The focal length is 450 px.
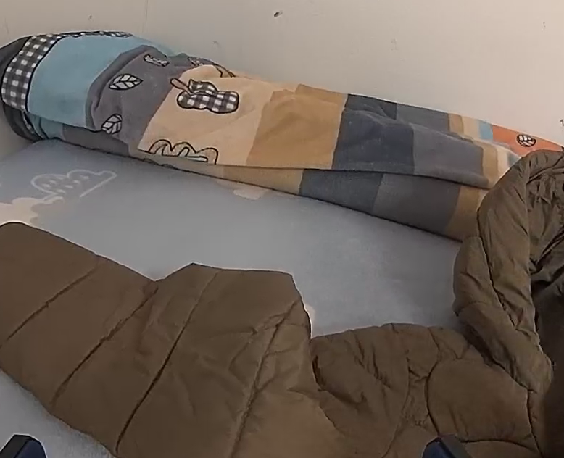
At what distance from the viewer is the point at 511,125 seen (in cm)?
94.9

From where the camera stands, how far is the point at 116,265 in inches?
15.65

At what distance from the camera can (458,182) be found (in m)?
0.60

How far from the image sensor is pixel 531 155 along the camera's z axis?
42.4 centimetres

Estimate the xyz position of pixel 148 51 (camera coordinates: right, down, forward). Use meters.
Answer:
(-0.212, -0.307, 0.690)

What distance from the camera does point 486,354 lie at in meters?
0.36

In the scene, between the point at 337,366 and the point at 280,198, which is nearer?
the point at 337,366

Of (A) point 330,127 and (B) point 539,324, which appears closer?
(B) point 539,324

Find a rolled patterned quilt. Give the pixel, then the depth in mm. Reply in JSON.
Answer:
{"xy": [275, 131], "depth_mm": 636}

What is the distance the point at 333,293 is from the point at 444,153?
11.93 inches

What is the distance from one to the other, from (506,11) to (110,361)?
3.428 ft

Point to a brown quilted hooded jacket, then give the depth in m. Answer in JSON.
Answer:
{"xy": [238, 376], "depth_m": 0.240}

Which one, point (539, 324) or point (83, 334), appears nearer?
point (83, 334)

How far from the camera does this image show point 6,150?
28.40 inches

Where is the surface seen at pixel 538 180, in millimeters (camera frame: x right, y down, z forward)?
(280, -64, 433)

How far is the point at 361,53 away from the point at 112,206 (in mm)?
703

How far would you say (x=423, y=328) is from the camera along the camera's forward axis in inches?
15.04

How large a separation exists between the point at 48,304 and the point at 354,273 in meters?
0.32

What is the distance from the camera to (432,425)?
0.28 meters
